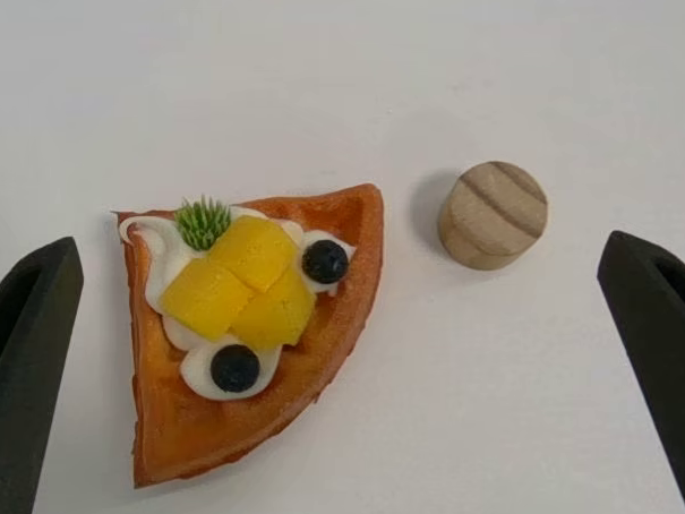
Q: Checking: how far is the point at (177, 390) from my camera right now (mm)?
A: 205 mm
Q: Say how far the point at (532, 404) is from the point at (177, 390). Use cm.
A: 11.8 cm
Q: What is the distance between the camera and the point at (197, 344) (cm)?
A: 20.0 cm
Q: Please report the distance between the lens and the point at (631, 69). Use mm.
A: 282 mm
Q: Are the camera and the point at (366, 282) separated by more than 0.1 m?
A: Yes
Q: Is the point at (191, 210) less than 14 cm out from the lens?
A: No
